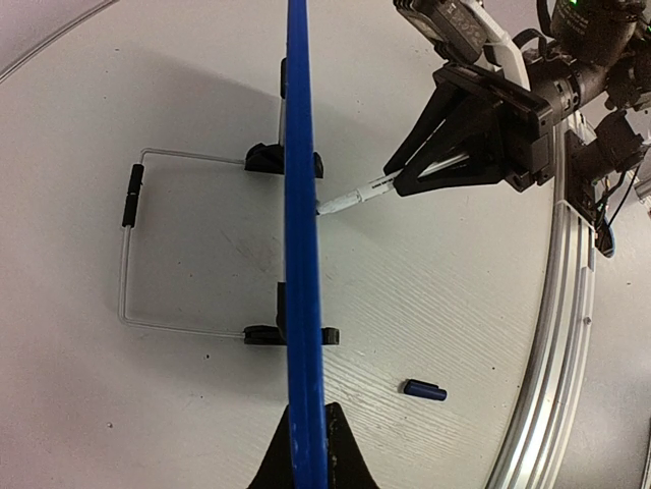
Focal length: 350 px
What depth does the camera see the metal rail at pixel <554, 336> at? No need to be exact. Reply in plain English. From the look of it, the metal rail at pixel <554, 336> is 33 centimetres from the camera.
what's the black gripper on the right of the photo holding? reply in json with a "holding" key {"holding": "a white pen-like object"}
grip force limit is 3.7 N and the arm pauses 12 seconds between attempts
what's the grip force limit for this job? the grip force limit is 3.7 N.
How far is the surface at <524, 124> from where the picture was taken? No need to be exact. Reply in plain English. The estimated depth of the surface at <524, 124> from the camera is 18 centimetres.
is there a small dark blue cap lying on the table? yes, there's a small dark blue cap lying on the table.
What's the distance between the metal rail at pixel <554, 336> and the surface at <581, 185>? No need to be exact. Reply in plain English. The Euclidean distance from the metal rail at pixel <554, 336> to the surface at <581, 185> measures 28 centimetres.
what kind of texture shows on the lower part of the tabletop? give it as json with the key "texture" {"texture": "fine wood-grain-like lines"}
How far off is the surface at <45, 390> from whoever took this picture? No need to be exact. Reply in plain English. From where the picture was taken, the surface at <45, 390> is about 20 centimetres away.
